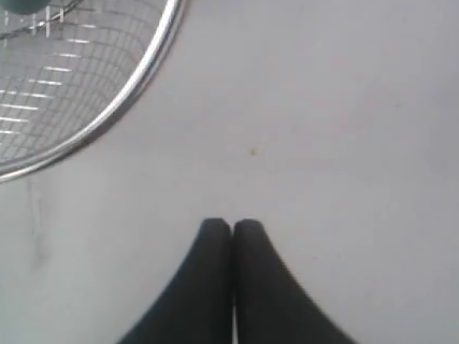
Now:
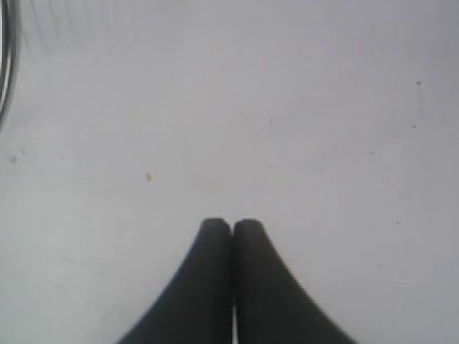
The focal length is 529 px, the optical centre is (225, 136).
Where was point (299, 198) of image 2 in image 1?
[413, 190]
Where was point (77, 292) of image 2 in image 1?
[159, 262]
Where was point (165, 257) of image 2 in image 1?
hidden
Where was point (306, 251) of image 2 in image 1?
[411, 246]
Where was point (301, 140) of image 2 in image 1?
[428, 129]
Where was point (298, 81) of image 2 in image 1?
[437, 66]
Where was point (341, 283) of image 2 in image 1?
[442, 283]
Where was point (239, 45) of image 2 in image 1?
[379, 22]
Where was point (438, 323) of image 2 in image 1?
out of view
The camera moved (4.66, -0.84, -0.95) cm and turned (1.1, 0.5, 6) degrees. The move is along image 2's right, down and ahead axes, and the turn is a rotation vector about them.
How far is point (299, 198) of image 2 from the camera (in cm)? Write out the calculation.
Same point in image 1: (413, 190)
Lens distortion: small
Without the rotation = (413, 190) rotated by (-1.1, -0.5, -6) degrees = (413, 180)
Shift in x = 413 − 299 = 114 px
Pixels from centre = 413 − 225 = 188 px
Depth = (focal length × move right − pixels from centre × move ahead) / shift = (529 × 4.66 − 188 × (-0.95)) / 114 = (2465.14 − (-178.6)) / 114 = 2643.74 / 114 = 23.2 cm
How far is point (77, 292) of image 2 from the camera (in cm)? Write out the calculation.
Same point in image 1: (159, 262)
Lens distortion: small
Without the rotation = (159, 262) rotated by (-1.1, -0.5, -6) degrees = (168, 279)
Shift in x = 168 − 77 = 91 px
Pixels from centre = 168 − 225 = -57 px
Depth = (focal length × move right − pixels from centre × move ahead) / shift = (529 × 4.66 − (-57) × (-0.95)) / 91 = (2465.14 − 54.15) / 91 = 2410.99 / 91 = 26.5 cm
